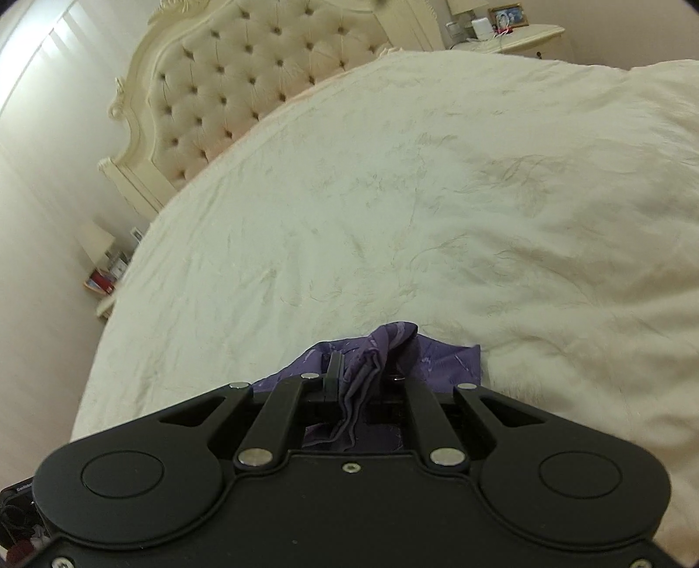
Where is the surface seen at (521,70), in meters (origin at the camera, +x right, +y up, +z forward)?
(0.337, 0.446, 0.479)

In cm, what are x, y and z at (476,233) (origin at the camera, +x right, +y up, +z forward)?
(13.9, 6.5, 35.0)

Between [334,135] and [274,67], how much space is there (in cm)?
72.3

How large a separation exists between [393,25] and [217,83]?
2.629 feet

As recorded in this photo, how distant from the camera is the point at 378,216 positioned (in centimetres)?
48.1

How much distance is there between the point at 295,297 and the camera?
47.5cm

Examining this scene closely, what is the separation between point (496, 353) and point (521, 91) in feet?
1.586

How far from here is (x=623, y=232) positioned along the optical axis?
0.758 feet

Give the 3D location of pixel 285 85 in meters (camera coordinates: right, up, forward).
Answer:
(-0.310, 0.891, 1.181)

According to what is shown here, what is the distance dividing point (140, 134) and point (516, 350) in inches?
67.09

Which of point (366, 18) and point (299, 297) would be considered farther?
point (366, 18)

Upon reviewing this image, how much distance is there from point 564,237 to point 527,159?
143mm

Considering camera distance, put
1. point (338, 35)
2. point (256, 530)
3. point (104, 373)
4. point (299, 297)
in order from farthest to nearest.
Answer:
point (338, 35) > point (104, 373) > point (299, 297) > point (256, 530)

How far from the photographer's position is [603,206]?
0.256m

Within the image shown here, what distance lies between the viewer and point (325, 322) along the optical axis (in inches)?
16.11

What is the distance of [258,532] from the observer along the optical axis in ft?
0.136

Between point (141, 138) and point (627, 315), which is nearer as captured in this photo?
point (627, 315)

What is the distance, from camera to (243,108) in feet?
4.044

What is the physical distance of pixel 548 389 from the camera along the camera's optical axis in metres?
0.220

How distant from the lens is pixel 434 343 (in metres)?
0.294

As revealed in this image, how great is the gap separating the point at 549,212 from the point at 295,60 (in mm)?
1290

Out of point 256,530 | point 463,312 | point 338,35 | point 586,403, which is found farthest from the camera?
point 338,35

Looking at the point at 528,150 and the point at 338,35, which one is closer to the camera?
the point at 528,150
